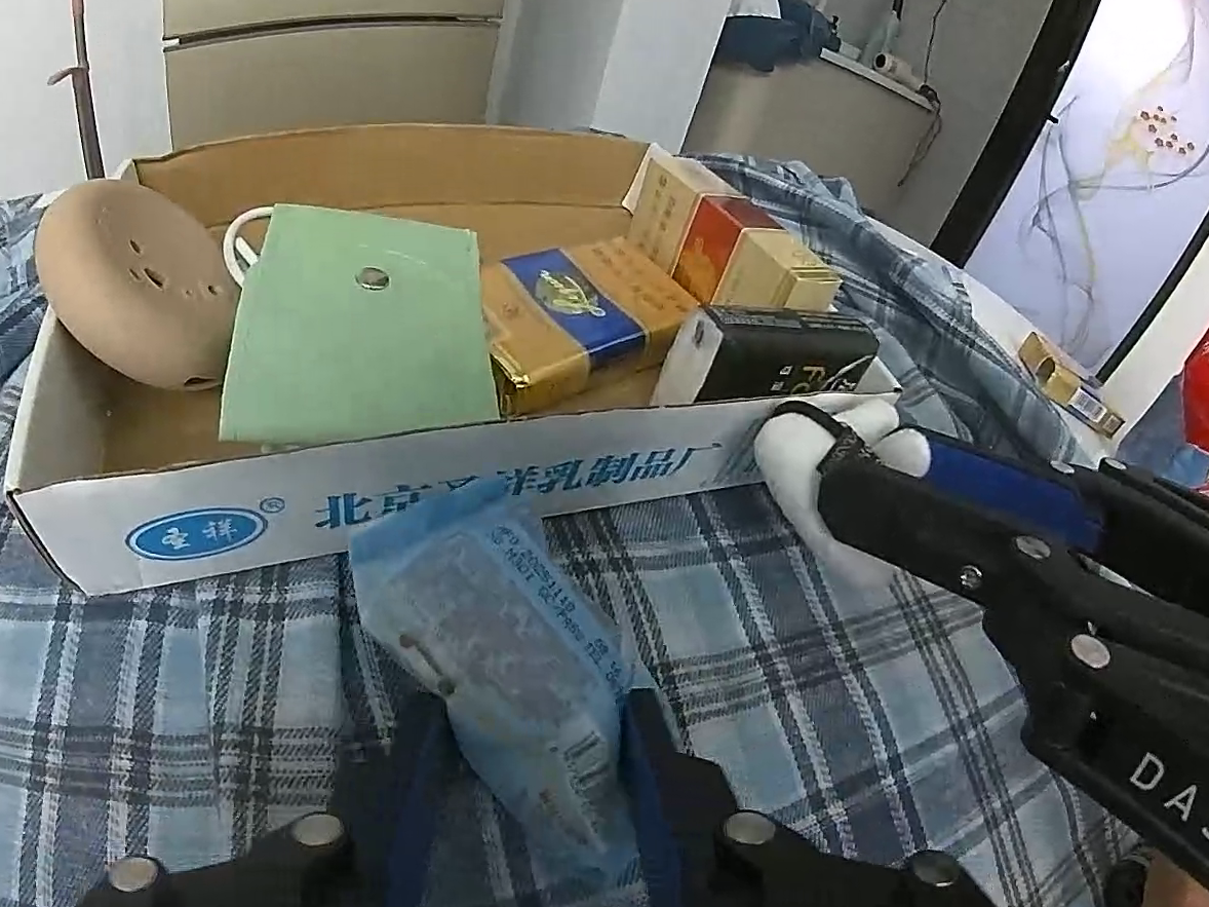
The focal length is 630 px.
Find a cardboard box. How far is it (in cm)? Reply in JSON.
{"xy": [739, 259], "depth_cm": 18.5}
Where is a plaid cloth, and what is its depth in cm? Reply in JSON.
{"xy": [112, 727], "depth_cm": 11.1}
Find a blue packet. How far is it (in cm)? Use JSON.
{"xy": [460, 589], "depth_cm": 11.2}
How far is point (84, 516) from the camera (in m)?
0.101
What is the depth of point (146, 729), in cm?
11.2
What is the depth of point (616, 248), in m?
0.216
